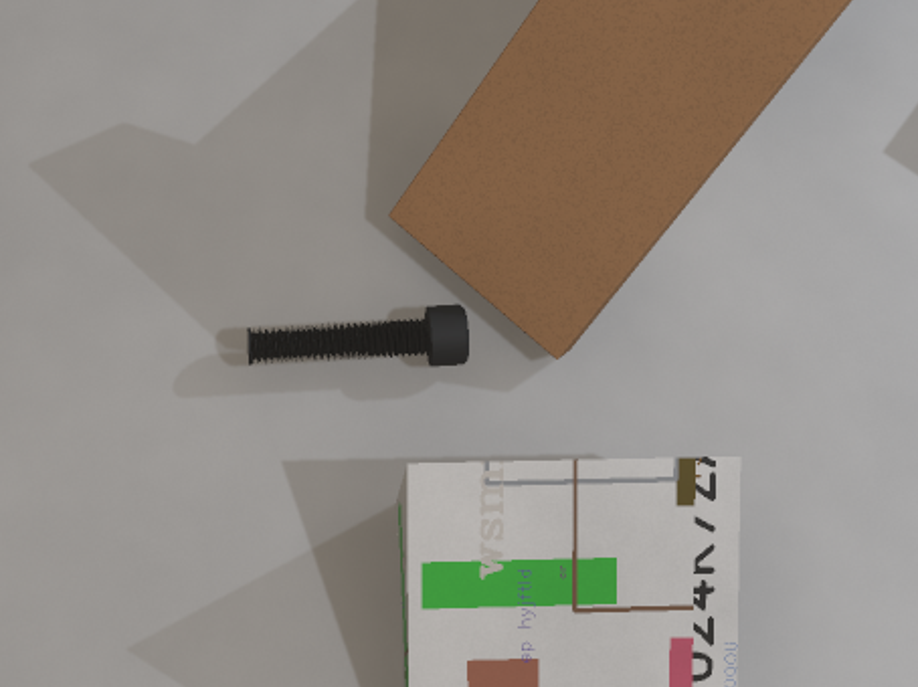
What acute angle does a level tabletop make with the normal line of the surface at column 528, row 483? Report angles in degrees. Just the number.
61
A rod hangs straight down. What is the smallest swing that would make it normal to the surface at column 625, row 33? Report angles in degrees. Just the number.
43
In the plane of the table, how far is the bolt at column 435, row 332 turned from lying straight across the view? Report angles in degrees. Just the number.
6
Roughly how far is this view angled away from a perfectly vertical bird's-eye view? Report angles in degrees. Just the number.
20
